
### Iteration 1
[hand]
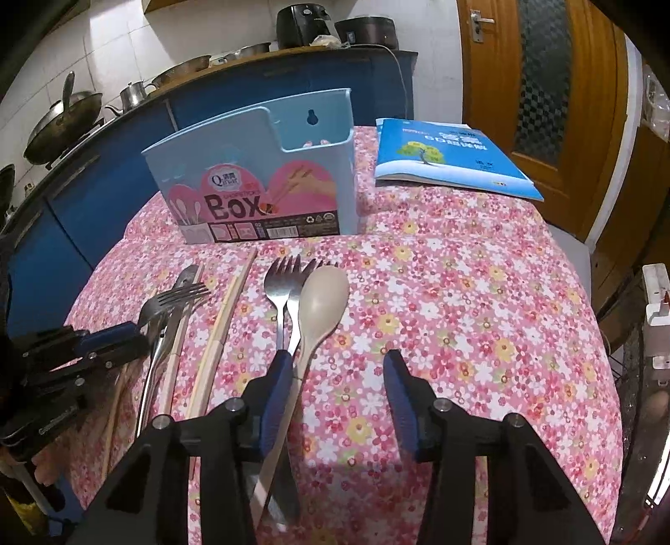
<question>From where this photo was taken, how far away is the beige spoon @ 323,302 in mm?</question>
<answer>I'd say 152 millimetres.</answer>
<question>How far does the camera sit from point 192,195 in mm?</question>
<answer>Depth: 188 millimetres.</answer>
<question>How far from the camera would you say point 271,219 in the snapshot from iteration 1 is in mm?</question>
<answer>198 millimetres from the camera.</answer>

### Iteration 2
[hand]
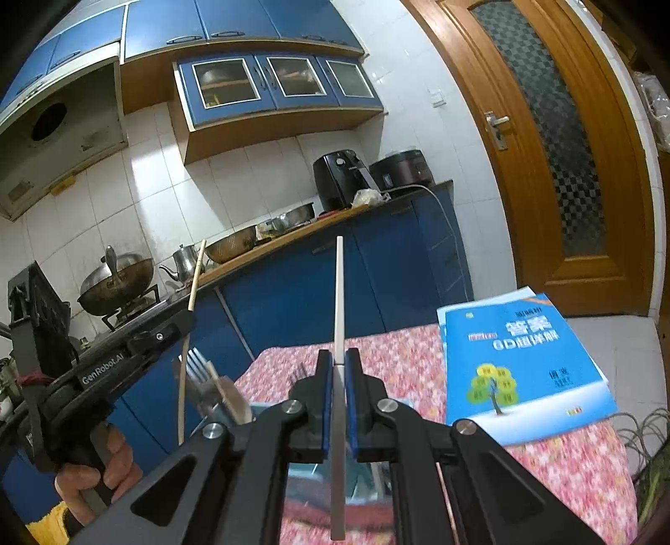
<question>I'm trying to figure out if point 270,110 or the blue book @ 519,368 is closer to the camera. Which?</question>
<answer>The blue book @ 519,368, I think.</answer>
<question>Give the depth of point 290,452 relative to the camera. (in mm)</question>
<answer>Close to 65 millimetres.</answer>
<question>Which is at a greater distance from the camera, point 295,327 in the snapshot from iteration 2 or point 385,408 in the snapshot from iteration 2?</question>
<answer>Point 295,327 in the snapshot from iteration 2 lies farther out.</answer>
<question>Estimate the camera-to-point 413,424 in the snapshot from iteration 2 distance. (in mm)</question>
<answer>About 69 millimetres from the camera.</answer>
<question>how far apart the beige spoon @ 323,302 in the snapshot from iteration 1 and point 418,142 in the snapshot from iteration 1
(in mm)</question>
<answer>They're about 280 millimetres apart.</answer>
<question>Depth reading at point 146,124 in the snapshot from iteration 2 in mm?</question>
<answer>Its depth is about 772 millimetres.</answer>
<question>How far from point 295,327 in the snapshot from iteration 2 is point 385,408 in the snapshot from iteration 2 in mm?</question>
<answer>Somewhere around 669 millimetres.</answer>
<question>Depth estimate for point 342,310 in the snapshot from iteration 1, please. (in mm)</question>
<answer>Depth: 153 millimetres.</answer>
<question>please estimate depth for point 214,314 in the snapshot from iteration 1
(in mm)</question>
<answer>Around 168 millimetres.</answer>
